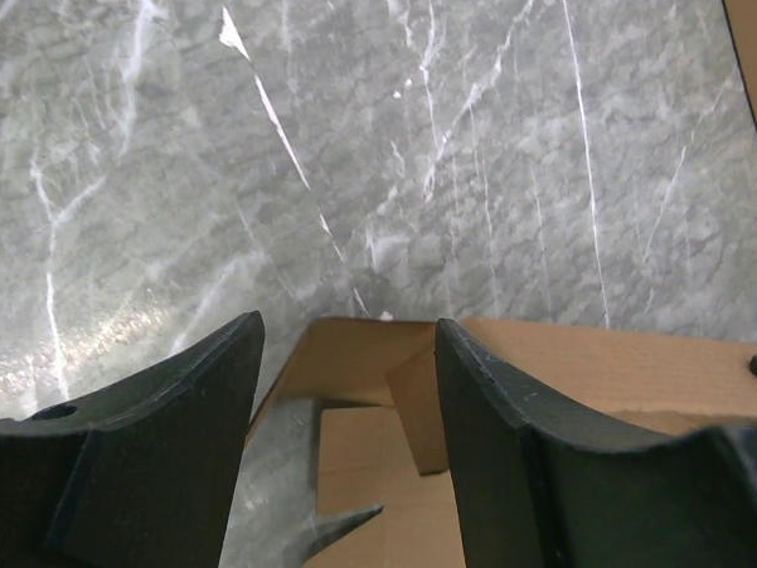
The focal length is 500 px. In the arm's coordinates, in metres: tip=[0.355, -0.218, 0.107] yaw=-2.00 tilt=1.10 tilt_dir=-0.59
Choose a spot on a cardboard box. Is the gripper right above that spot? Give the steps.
Cardboard box: at (666, 384)
Where the gripper would land: (294, 340)
Gap right in the picture ≈ 0.101 m
Gap up in the picture ≈ -0.016 m
Picture right, in the arm's axes = (cos(yaw), sin(yaw)) = (cos(-2.00), sin(-2.00)) = (-0.416, -0.909)
Picture up, in the arm's axes = (-sin(yaw), cos(yaw)) = (0.909, -0.416)
Move = gap right × picture right + gap up × picture up = 0.101 × (-0.416, -0.909) + (-0.016) × (0.909, -0.416) = (-0.057, -0.085) m
Target = tip + move = (0.355, -0.218) + (-0.057, -0.085) = (0.298, -0.303) m
Length of the move = √((-0.057)² + (-0.085)²) = 0.102 m
Lined up (within 0.02 m)? 0.102 ≥ 0.02, so no
